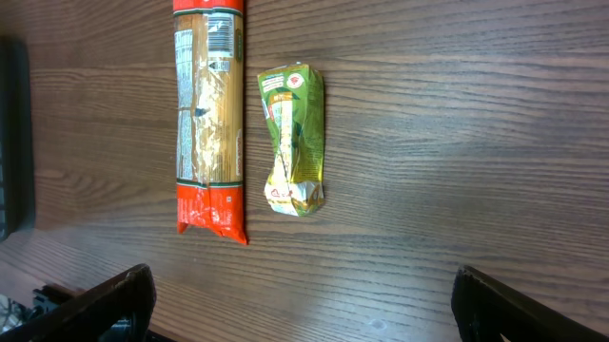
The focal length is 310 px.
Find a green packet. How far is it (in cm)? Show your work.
Pixel: (290, 84)
Endpoints: (289, 66), (298, 215)
Span in pixels = sqrt((298 - 289)^2 + (215 - 66)^2) = 149 px
True span: about 13.7 cm
Distance from the camera = focal length * true span / span in pixels = 310 * 13.7 / 149 = 28.5 cm
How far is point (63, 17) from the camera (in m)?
0.46
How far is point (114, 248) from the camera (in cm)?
45.4
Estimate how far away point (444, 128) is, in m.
0.27
